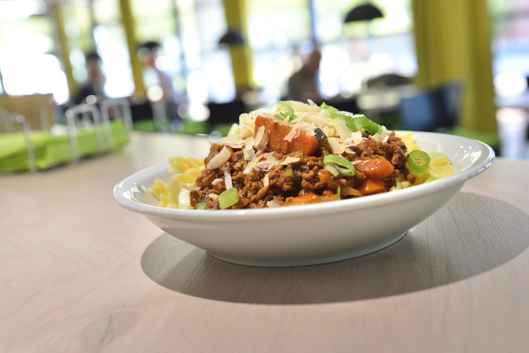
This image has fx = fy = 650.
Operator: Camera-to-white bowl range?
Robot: 0.364m
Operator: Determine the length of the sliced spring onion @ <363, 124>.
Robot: 0.027m
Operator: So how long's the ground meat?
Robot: 0.146m
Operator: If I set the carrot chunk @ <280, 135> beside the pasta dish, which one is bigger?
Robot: the pasta dish
